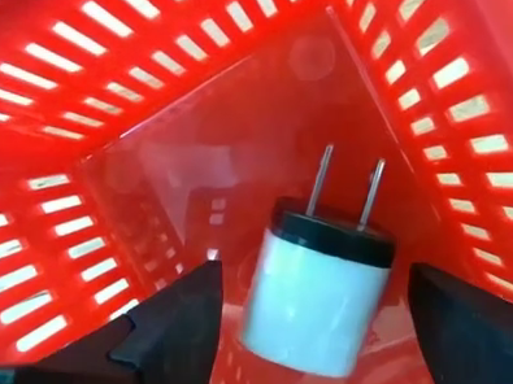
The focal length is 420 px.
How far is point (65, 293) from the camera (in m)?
0.112
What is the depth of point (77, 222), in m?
0.126
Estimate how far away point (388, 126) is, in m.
0.118
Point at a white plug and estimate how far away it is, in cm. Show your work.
Location: (321, 301)
Opposite edges: (264, 244), (387, 278)
Span in pixels = √((387 − 264)² + (278 − 244)²) = 128 px
True span ≈ 3.0 cm
Distance = focal length × true span ÷ span in pixels = 420 × 3.0 ÷ 128 = 9.8 cm
